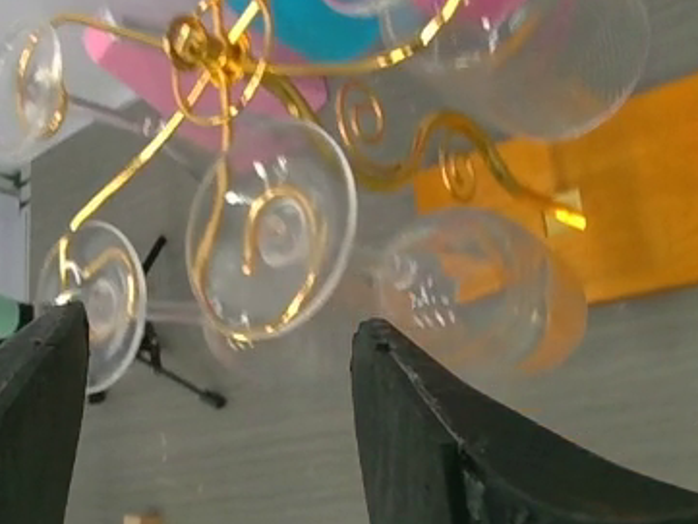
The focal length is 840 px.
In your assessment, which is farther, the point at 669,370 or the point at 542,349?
the point at 669,370

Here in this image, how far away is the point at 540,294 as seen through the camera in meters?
0.35

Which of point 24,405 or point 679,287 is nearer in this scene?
point 24,405

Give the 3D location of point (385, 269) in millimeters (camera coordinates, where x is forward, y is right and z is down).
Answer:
(325, 13, 3)

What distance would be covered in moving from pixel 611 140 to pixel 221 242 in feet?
1.11

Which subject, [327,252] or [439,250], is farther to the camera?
[439,250]

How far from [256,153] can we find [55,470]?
16.6 cm

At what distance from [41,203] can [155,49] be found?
1.487 feet

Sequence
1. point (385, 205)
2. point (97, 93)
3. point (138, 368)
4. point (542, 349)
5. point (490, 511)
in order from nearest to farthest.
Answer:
point (490, 511) → point (542, 349) → point (385, 205) → point (138, 368) → point (97, 93)

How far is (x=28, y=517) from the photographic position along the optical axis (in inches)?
4.07

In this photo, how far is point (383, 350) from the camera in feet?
0.40

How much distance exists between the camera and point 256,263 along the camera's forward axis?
0.27m

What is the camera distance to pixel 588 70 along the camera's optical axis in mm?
296

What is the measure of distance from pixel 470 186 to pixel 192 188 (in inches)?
12.93

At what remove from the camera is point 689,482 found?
505 mm

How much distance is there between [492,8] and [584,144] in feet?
1.03

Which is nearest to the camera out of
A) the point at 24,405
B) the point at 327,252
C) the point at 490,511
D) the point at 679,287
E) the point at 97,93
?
the point at 490,511

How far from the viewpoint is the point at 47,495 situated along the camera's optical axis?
0.12m

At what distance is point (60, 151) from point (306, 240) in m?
0.80

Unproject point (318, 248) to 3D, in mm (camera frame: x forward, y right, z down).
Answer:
(253, -10, -4)

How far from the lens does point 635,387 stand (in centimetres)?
53.1

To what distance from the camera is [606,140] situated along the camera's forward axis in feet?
1.78

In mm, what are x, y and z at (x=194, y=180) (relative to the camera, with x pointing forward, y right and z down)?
(810, -154, -80)
